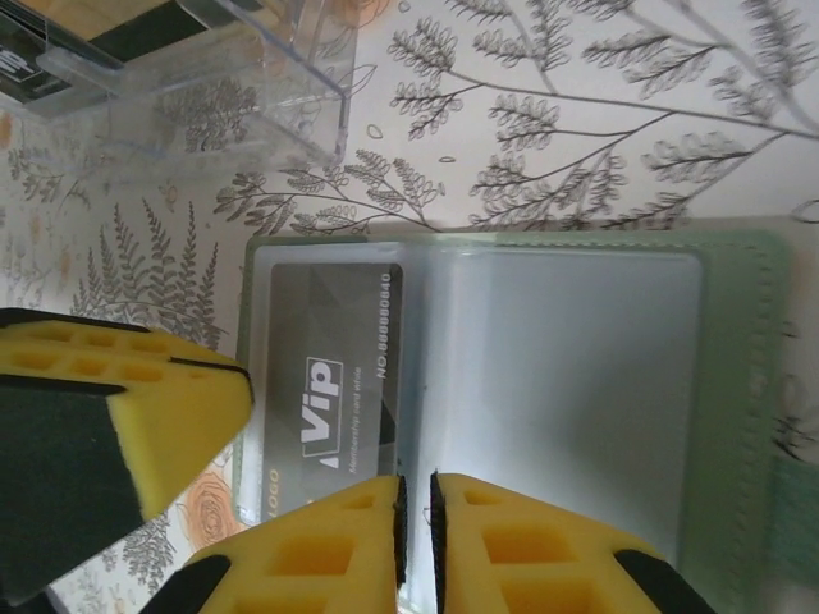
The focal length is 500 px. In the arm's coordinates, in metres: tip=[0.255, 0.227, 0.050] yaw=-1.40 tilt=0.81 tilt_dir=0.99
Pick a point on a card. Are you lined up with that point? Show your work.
Card: at (328, 320)
Spot straight below the gripper: (495, 465)
Error right in the image ≈ -0.049 m
Error up in the image ≈ 0.036 m
Image right, in the arm's axes = (cos(yaw), sin(yaw)) = (cos(-1.40), sin(-1.40)) = (0.170, -0.985)
Image up, in the arm's axes = (-sin(yaw), cos(yaw)) = (0.985, 0.170)
Move = error right × image right + error up × image up = -0.049 × (0.170, -0.985) + 0.036 × (0.985, 0.170) = (0.027, 0.054) m
Goal = tip + move = (0.255, 0.227) + (0.027, 0.054) = (0.282, 0.281) m
Distance to move = √(0.027² + 0.054²) = 0.060 m
Lined up (within 0.02 m)? 0.060 ≥ 0.02, so no
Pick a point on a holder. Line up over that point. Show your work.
Holder: at (736, 384)
Spot straight below the gripper: (495, 465)
Error right in the image ≈ 0.048 m
Error up in the image ≈ 0.020 m
Image right, in the arm's axes = (cos(yaw), sin(yaw)) = (cos(-1.40), sin(-1.40)) = (0.170, -0.985)
Image up, in the arm's axes = (-sin(yaw), cos(yaw)) = (0.985, 0.170)
Move = error right × image right + error up × image up = 0.048 × (0.170, -0.985) + 0.020 × (0.985, 0.170) = (0.028, -0.044) m
Goal = tip + move = (0.255, 0.227) + (0.028, -0.044) = (0.283, 0.183) m
Distance to move = √(0.028² + (-0.044)²) = 0.052 m
Lined up to begin with (within 0.02 m)? 0.052 ≥ 0.02, so no
